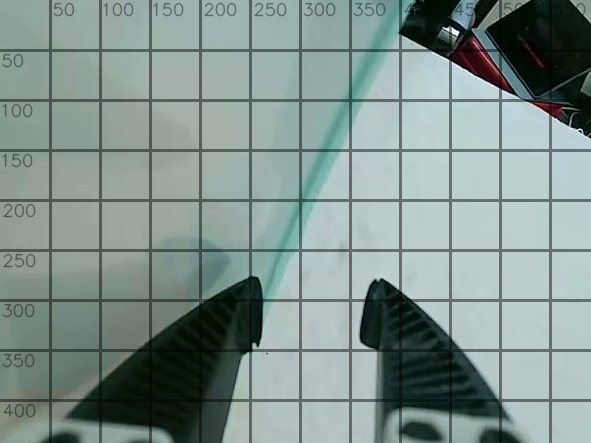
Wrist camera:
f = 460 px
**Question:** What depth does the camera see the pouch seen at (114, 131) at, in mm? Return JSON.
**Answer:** {"answer_mm": 274}

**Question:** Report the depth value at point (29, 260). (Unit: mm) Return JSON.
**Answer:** {"answer_mm": 218}

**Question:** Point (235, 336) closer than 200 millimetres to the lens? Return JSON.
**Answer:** {"answer": true}

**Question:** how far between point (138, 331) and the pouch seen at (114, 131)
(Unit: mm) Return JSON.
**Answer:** {"answer_mm": 123}

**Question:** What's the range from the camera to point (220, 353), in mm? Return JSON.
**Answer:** {"answer_mm": 105}

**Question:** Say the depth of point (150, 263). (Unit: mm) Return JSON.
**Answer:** {"answer_mm": 237}

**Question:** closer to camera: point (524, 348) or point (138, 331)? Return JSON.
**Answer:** {"answer": "point (138, 331)"}

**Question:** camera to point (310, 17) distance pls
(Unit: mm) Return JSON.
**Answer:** {"answer_mm": 409}

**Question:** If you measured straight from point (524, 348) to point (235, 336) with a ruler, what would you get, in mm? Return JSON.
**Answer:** {"answer_mm": 242}

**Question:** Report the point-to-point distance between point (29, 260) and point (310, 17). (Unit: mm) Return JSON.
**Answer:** {"answer_mm": 307}

